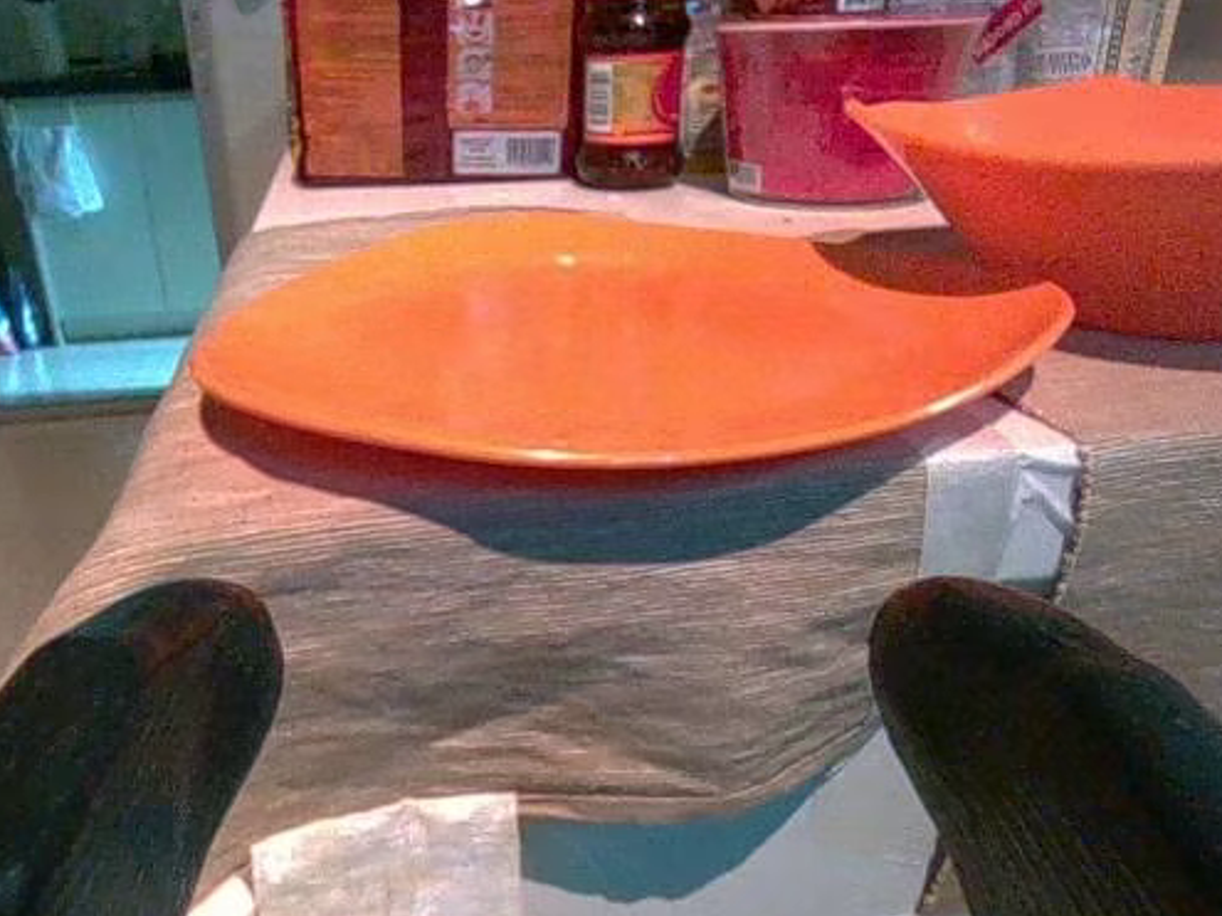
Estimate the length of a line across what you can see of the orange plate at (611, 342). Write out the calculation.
Actual span ≈ 21.5 cm
Edge pixels: (207, 325), (1036, 361)
Span in the image = sqrt((1036 - 207)^2 + (361 - 325)^2) = 830 px
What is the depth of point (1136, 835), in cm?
6.5
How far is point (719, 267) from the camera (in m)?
0.35
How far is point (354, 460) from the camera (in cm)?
22.8
